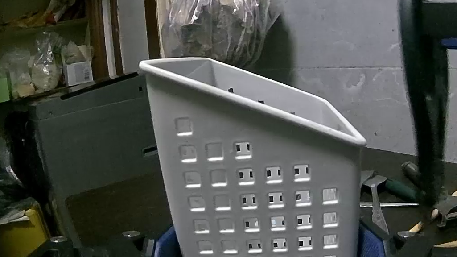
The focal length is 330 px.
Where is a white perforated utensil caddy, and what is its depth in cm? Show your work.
Pixel: (259, 161)
Edge pixels: (164, 182), (359, 192)
Span in pixels = sqrt((359 - 164)^2 + (192 - 182)^2) = 195 px
Physical span ≈ 6.4 cm
Depth = focal length * physical span / span in pixels = 330 * 6.4 / 195 = 10.8 cm
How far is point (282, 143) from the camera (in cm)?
9.7
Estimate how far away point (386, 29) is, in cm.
50.1
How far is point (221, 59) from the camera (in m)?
0.547
